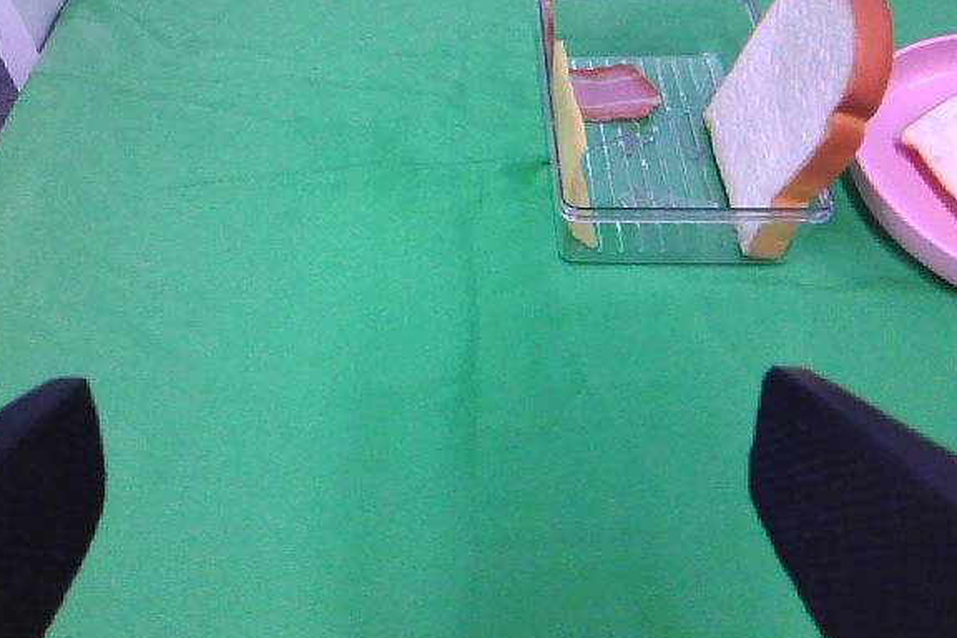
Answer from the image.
(1) After a quarter turn clockwise, is the crust at (873, 22) below or above the bacon at (612, 92)?
(1) above
(2) below
Solution: (2)
(2) From the camera's view, which of the two is not the leftmost: the crust at (873, 22) or the bacon at (612, 92)?
(1) the crust
(2) the bacon
Solution: (1)
(3) Which side, right or left, should the arm veer to deliberately nudge the plate at (917, 213)?
(1) left
(2) right
Solution: (2)
